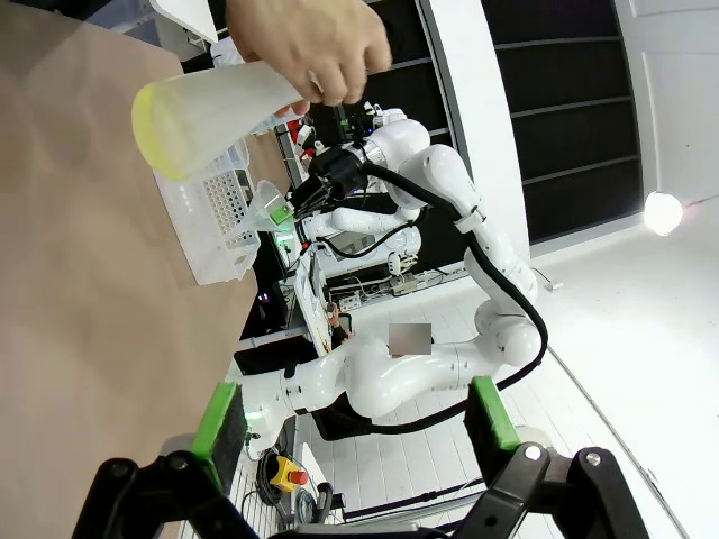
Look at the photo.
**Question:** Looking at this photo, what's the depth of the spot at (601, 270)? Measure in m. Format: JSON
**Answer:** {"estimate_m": 4.3}

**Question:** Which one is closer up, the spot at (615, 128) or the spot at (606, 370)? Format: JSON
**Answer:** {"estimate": "spot at (606, 370)"}

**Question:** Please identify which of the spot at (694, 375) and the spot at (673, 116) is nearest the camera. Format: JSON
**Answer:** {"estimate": "spot at (694, 375)"}

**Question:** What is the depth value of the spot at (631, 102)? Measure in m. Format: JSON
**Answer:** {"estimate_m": 4.4}

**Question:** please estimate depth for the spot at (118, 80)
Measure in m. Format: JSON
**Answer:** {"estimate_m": 0.5}

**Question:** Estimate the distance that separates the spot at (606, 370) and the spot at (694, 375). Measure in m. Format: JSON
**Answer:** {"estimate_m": 0.9}

